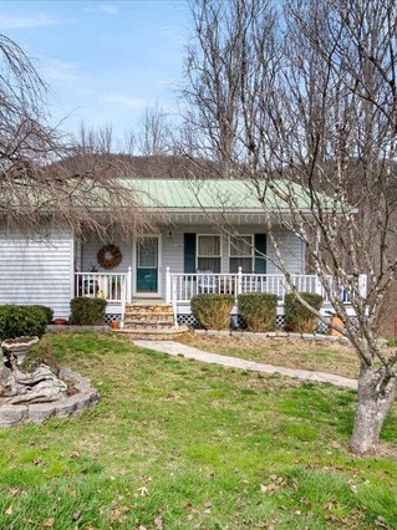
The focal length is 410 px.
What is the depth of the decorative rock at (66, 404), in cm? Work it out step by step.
Endpoints: (55, 415), (81, 406)
Real size: about 30.5 cm
Size in the image = sqrt((81 - 55)^2 + (415 - 406)^2) = 28 px
Distance from the camera = focal length * real size / size in the image = 410 * 30.5 / 28 = 446.6 cm
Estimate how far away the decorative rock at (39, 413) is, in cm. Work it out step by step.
Endpoints: (27, 412), (54, 412)
Real size: about 28.8 cm
Size in the image = 54 - 27 = 27 px
Distance from the camera = focal length * real size / size in the image = 410 * 28.8 / 27 = 437.3 cm
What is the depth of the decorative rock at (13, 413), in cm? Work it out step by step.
Endpoints: (0, 414), (26, 414)
Real size: about 28.9 cm
Size in the image = 26 - 0 = 26 px
Distance from the camera = focal length * real size / size in the image = 410 * 28.9 / 26 = 455.7 cm
